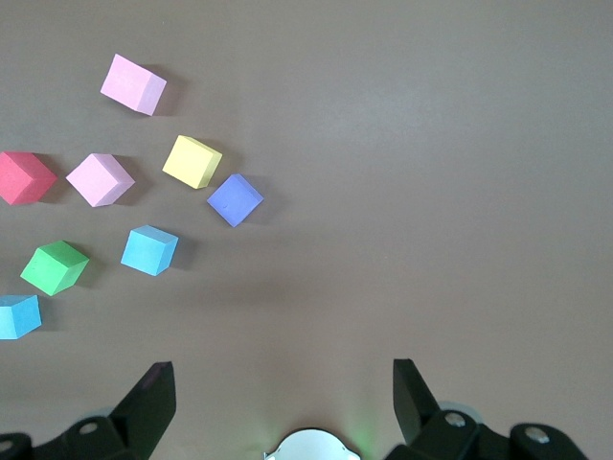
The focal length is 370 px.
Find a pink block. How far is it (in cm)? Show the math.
Location: (130, 83)
Opposite edges: (123, 103), (142, 68)
Apparent span = √((142 − 123)² + (103 − 68)²) = 40 px
Real span ≈ 6.1 cm
Distance = focal length × real span / apparent span = 370 × 6.1 / 40 = 56.4 cm
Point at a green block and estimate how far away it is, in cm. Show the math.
Location: (56, 265)
Opposite edges: (41, 289), (69, 244)
Apparent span = √((69 − 41)² + (289 − 244)²) = 53 px
Real span ≈ 8.5 cm
Distance = focal length × real span / apparent span = 370 × 8.5 / 53 = 59.3 cm
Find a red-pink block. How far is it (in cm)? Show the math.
Location: (26, 179)
Opposite edges: (28, 152), (28, 202)
Apparent span = 202 − 152 = 50 px
Real span ≈ 8.3 cm
Distance = focal length × real span / apparent span = 370 × 8.3 / 50 = 61.4 cm
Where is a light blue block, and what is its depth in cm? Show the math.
Location: (149, 246)
Opposite edges: (127, 241), (171, 258)
Apparent span = √((171 − 127)² + (258 − 241)²) = 47 px
Real span ≈ 7.5 cm
Distance = focal length × real span / apparent span = 370 × 7.5 / 47 = 59.0 cm
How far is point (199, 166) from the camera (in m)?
0.574
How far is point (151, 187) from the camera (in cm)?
64.3
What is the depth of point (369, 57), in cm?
59.7
